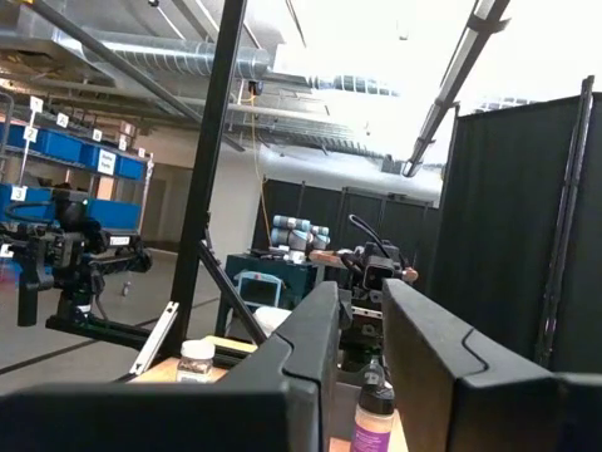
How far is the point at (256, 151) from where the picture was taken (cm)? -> Roughly 553 centimetres.
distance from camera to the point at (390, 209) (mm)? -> Its depth is about 4801 millimetres.
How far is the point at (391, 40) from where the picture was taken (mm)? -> The point at (391, 40) sits about 3688 millimetres away.
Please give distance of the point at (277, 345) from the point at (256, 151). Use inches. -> approx 220 inches
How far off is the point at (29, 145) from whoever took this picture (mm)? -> It's 3285 millimetres away.
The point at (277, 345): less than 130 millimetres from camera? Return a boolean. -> True
